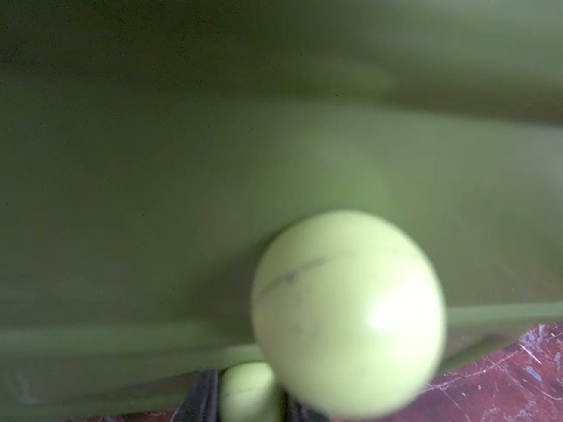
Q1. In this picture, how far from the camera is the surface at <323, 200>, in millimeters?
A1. ~47 mm

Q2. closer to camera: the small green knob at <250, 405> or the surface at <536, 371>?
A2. The small green knob at <250, 405>

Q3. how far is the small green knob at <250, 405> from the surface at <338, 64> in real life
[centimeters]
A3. ~7.4 cm

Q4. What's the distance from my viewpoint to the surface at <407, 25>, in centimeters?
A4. ~3.4 cm

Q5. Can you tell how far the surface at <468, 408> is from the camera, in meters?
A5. ~0.153 m

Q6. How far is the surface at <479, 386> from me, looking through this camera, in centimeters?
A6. ~16.2 cm

